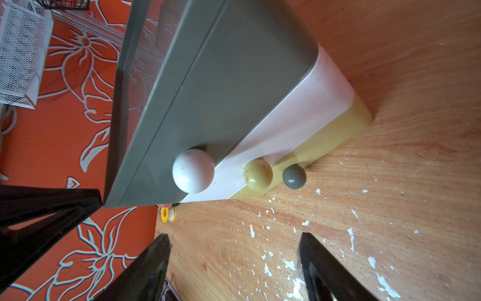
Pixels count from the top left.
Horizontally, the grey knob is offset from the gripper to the right.
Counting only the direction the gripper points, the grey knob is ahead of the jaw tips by ten centimetres.
